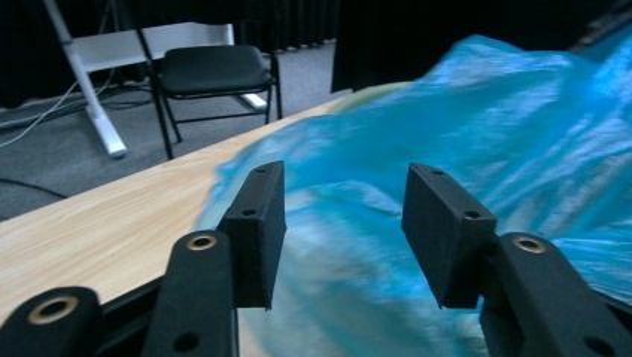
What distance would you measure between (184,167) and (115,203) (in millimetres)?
99

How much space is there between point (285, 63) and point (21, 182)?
1632mm

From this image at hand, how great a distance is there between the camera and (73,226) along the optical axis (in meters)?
0.373

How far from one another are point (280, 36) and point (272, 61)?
137.0 cm

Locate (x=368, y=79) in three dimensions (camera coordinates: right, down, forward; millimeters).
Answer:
(250, -471, 1530)

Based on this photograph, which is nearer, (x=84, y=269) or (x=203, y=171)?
(x=84, y=269)

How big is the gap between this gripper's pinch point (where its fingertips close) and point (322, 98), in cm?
186.7

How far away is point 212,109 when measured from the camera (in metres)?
1.738

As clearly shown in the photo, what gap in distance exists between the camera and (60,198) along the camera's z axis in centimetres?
121.3

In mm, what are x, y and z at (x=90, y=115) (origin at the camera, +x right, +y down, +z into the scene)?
(-1110, -313, 1578)

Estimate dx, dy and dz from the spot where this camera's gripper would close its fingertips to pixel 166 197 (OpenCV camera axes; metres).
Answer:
(-0.204, 0.016, 0.304)

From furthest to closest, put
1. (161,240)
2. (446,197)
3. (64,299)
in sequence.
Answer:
(161,240), (446,197), (64,299)

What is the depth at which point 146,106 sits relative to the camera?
1758mm

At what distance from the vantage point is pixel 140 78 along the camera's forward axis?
190.2 centimetres

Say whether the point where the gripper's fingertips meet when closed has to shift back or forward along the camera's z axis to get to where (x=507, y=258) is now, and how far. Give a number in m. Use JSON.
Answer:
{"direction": "back", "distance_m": 0.047}

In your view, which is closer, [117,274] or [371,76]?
[117,274]

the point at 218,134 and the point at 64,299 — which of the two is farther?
the point at 218,134

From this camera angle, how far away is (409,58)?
143.8cm

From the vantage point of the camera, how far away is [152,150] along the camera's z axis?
146.4 cm

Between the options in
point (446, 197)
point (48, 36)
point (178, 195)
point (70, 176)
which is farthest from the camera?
point (48, 36)

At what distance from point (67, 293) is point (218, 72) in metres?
1.173

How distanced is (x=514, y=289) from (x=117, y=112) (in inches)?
78.70

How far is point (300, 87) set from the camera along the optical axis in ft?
6.650

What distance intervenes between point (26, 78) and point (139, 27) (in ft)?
3.785

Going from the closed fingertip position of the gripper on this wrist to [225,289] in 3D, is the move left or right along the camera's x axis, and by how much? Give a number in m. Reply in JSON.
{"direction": "left", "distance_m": 0.025}

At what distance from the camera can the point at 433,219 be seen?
88mm

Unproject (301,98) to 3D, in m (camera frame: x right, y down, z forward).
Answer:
(-0.083, -0.470, 1.903)
